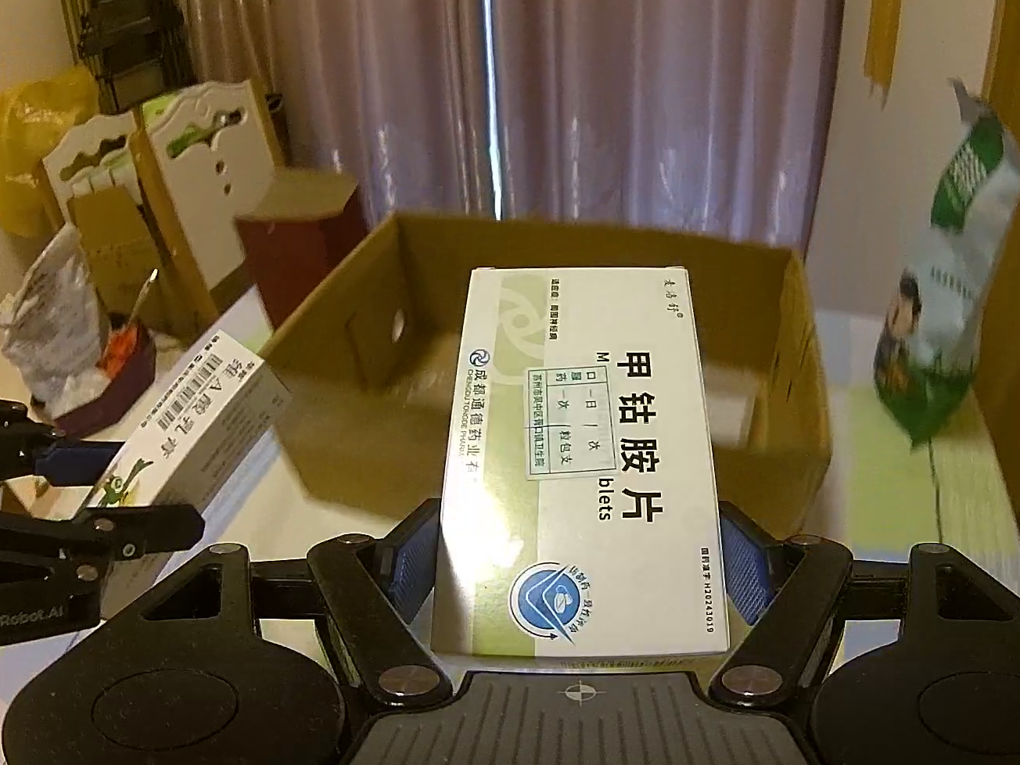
Based on the photo, is the wider white-and-green tablet box @ (582, 457) narrow enough to grip with fingers that open to 4 inches? (Y/N)
Y

What depth direction, closer to the camera or farther from it, takes the green-and-white bag @ (949, 292) to the wider white-and-green tablet box @ (582, 457)?
closer

Please say whether the wider white-and-green tablet box @ (582, 457) appears left or right of the green-and-white bag @ (949, 292) in the photo.
left

is the wider white-and-green tablet box @ (582, 457) down or up from the green-and-white bag @ (949, 292) in the photo? one word answer
down

